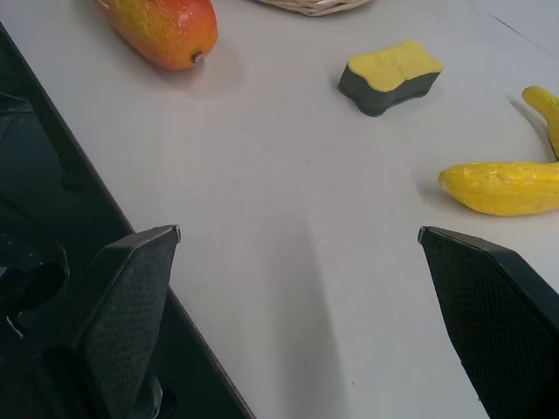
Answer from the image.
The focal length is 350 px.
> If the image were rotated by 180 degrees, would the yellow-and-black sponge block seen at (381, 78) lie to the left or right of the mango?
left
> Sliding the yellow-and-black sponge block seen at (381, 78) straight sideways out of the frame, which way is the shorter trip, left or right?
right
